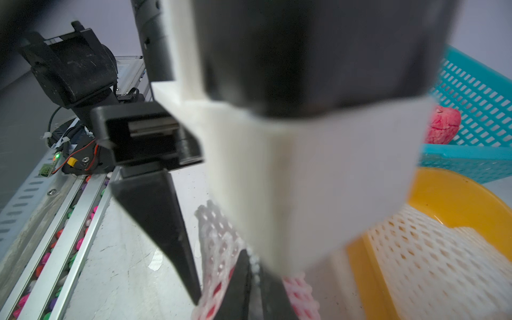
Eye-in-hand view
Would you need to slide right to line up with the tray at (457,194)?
Yes.
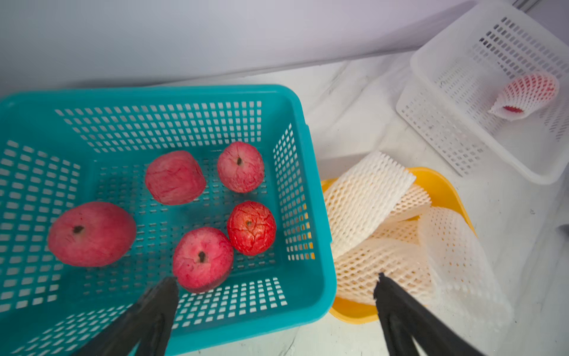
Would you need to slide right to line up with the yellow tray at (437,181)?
Yes.
